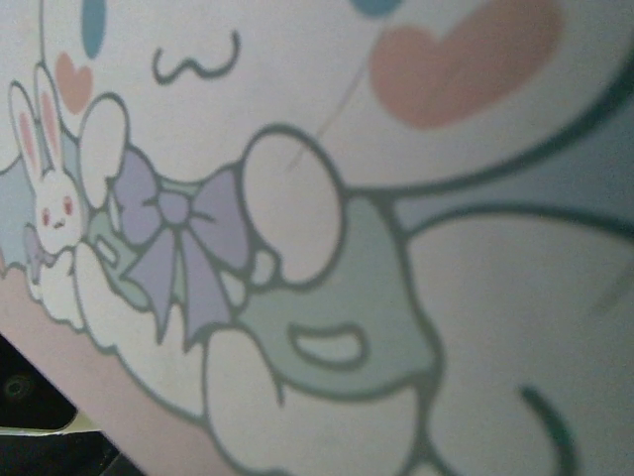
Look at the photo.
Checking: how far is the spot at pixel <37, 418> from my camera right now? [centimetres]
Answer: From the viewpoint of this photo, the spot at pixel <37, 418> is 17.6 cm away.
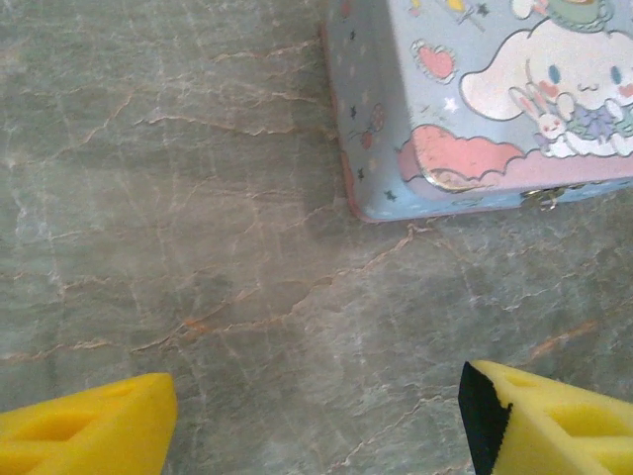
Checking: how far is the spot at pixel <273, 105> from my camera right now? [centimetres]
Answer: From the viewpoint of this photo, the spot at pixel <273, 105> is 20.4 cm away.
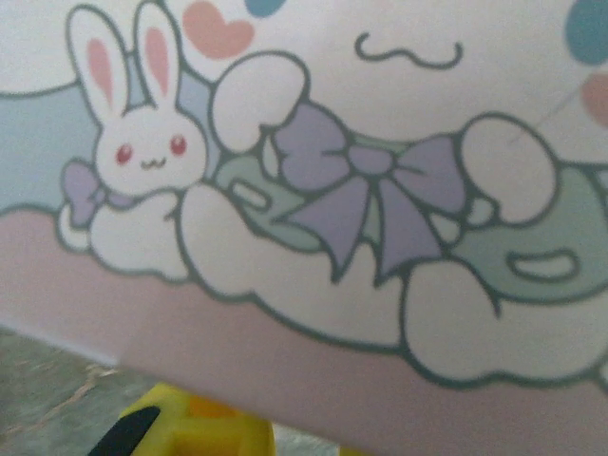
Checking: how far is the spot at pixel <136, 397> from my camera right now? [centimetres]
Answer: From the viewpoint of this photo, the spot at pixel <136, 397> is 14.4 cm away.
